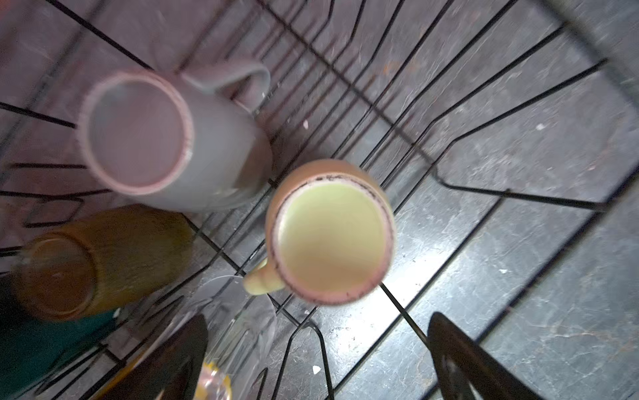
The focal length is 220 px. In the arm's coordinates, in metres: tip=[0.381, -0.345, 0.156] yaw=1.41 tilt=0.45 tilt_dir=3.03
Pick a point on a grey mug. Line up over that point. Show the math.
Grey mug: pixel (166, 138)
Where the gripper would land: (321, 248)
Gap right in the picture ≈ -0.069 m
Gap up in the picture ≈ 0.077 m
Picture right, in the arm's axes = (cos(yaw), sin(yaw)) = (cos(1.41), sin(1.41)) = (0.160, 0.987)
Picture up, in the arm's axes = (-sin(yaw), cos(yaw)) = (-0.987, 0.160)
Move = gap right * picture right + gap up * picture up = -0.069 * (0.160, 0.987) + 0.077 * (-0.987, 0.160) = (-0.087, -0.056) m
Target = tip + move = (0.381, -0.345) + (-0.087, -0.056) = (0.294, -0.401) m
Length of the move = sqrt((-0.087)^2 + (-0.056)^2) = 0.103 m
Lined up before moving (within 0.02 m)? 0.103 >= 0.02, so no
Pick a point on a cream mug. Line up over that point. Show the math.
Cream mug: pixel (332, 236)
Where the gripper would land: (321, 248)
Gap right in the picture ≈ 0.007 m
Gap up in the picture ≈ 0.034 m
Picture right, in the arm's axes = (cos(yaw), sin(yaw)) = (cos(1.41), sin(1.41)) = (0.160, 0.987)
Picture up, in the arm's axes = (-sin(yaw), cos(yaw)) = (-0.987, 0.160)
Move = gap right * picture right + gap up * picture up = 0.007 * (0.160, 0.987) + 0.034 * (-0.987, 0.160) = (-0.032, 0.012) m
Target = tip + move = (0.381, -0.345) + (-0.032, 0.012) = (0.349, -0.333) m
Length of the move = sqrt((-0.032)^2 + 0.012^2) = 0.034 m
Lined up before moving (within 0.02 m)? 0.034 >= 0.02, so no
